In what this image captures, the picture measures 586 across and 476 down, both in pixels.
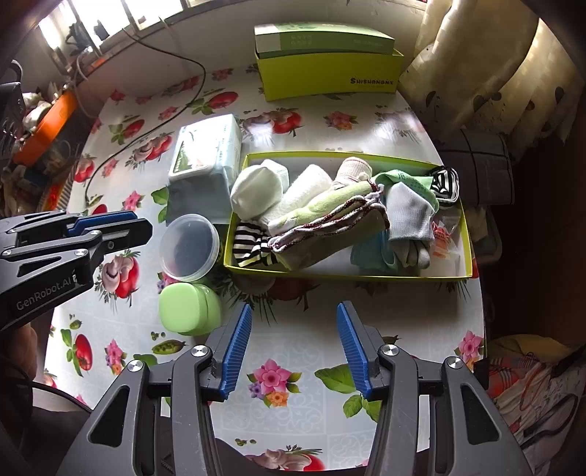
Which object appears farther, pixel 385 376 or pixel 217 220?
pixel 217 220

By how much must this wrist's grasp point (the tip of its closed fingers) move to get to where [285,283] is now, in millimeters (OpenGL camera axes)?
(-10, -3, -121)

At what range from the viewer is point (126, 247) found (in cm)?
11.8

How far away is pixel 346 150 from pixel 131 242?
0.981 ft

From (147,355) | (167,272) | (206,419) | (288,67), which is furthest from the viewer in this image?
(288,67)

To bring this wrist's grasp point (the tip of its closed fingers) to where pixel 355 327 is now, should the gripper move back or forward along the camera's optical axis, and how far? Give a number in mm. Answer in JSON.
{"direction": "back", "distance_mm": 35}

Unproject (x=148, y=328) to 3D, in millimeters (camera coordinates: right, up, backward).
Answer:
(-194, -107, -243)

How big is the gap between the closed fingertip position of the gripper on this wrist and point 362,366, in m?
0.062

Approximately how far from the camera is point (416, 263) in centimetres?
20.7

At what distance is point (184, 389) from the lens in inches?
2.25

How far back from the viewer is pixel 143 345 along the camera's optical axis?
23.6cm

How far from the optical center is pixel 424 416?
0.588ft

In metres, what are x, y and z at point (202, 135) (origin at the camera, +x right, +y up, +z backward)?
(-0.120, 0.151, -0.255)

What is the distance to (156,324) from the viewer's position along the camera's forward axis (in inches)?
9.65

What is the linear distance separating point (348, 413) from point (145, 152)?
545 millimetres

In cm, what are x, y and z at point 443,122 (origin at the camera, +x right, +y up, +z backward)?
(33.9, 28.6, -36.3)

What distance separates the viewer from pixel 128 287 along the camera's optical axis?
26.5 cm

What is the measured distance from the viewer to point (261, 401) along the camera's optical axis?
20.8 centimetres

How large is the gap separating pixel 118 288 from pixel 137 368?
291 mm

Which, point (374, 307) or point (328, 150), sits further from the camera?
point (328, 150)

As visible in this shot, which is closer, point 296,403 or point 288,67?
point 296,403

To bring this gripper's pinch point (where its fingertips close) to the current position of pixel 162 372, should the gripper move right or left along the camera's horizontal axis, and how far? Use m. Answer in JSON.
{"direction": "left", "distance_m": 0.052}

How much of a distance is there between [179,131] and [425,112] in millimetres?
524

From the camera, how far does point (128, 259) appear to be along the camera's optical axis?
0.915 feet

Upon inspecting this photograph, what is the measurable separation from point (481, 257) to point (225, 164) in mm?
771

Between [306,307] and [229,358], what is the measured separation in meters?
0.168

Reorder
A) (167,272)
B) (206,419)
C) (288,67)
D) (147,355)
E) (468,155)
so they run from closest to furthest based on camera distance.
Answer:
1. (206,419)
2. (167,272)
3. (147,355)
4. (288,67)
5. (468,155)
